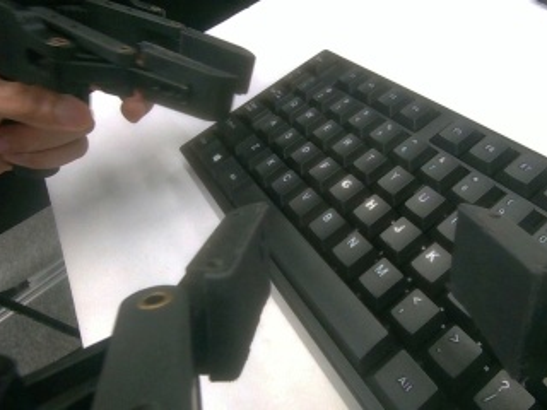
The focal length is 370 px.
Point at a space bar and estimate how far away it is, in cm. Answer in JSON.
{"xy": [359, 335], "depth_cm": 13.7}
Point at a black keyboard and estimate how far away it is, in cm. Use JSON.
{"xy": [342, 149], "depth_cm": 19.7}
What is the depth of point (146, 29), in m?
0.199
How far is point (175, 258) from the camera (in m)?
0.208
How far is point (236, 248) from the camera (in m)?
0.076
